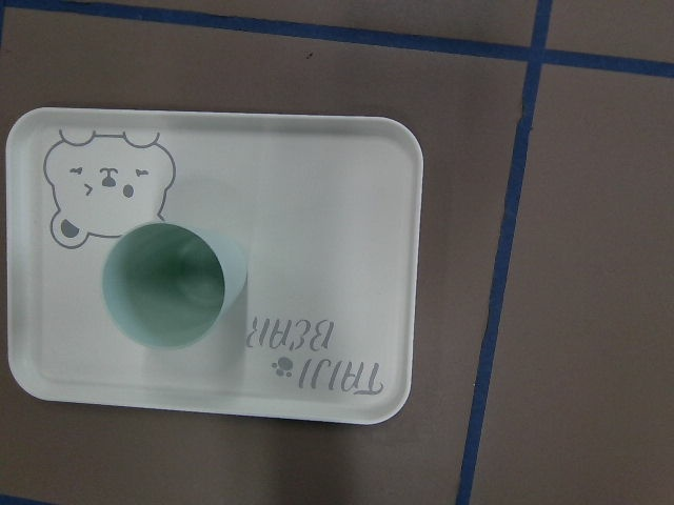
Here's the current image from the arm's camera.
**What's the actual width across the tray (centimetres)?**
30.9 cm.

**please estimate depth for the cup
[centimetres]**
36.2 cm.

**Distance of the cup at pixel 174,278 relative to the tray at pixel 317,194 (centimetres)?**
12.3 cm.

